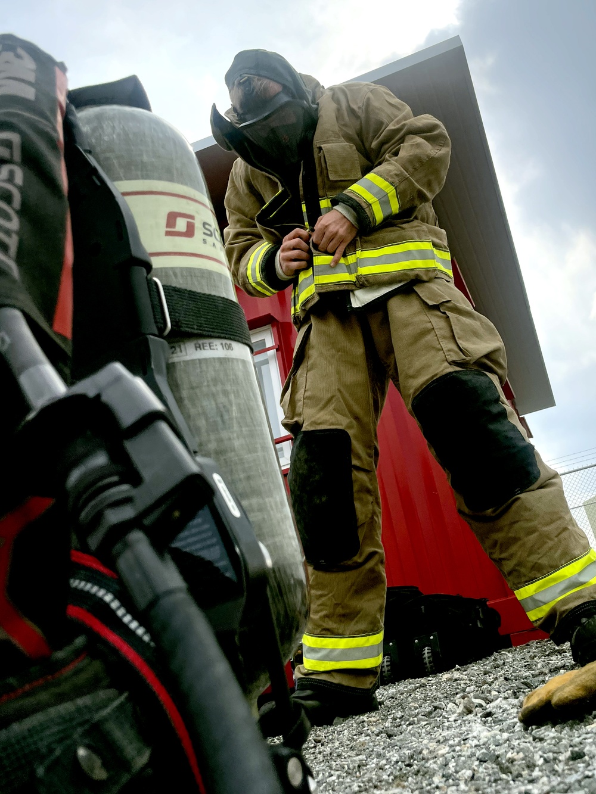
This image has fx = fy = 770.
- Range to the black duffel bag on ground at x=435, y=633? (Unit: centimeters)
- Approximately 297.2 cm.
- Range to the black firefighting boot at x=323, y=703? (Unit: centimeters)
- Approximately 201.2 cm.
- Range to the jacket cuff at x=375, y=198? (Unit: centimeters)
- Approximately 213.8 cm.
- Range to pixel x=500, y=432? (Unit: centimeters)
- Approximately 186.8 cm.
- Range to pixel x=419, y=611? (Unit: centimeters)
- Approximately 311.9 cm.
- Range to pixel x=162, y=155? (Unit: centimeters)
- Approximately 151.7 cm.
